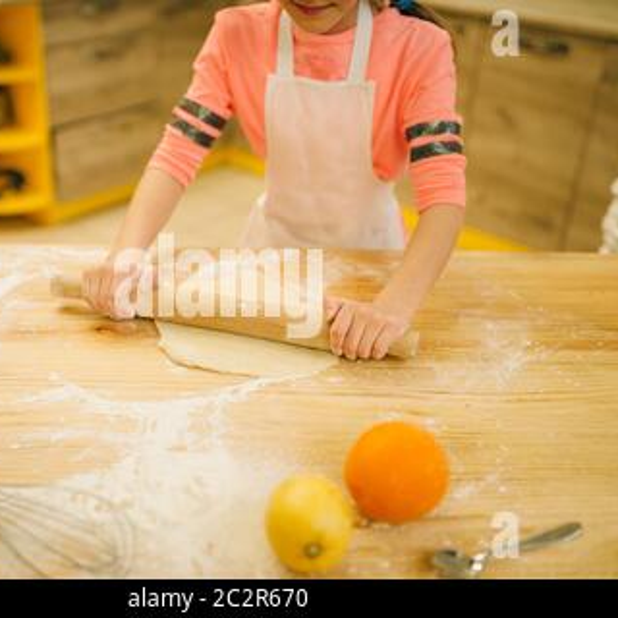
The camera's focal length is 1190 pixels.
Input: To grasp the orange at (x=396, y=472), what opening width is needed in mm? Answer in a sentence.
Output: The span of the orange at (x=396, y=472) from edge to edge is 80 millimetres.
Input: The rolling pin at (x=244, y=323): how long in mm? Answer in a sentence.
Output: Measured along its longest side, the rolling pin at (x=244, y=323) is about 383 millimetres.
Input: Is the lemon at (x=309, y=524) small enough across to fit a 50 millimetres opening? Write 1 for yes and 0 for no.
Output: 0
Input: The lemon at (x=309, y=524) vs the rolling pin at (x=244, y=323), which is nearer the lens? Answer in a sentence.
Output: Looking at the lemon at (x=309, y=524) and the rolling pin at (x=244, y=323), what sits nearer the lens is the lemon.
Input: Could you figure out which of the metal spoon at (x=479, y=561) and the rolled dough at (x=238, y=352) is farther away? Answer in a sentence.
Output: Between the metal spoon at (x=479, y=561) and the rolled dough at (x=238, y=352), the object deeper in the scene is the rolled dough.
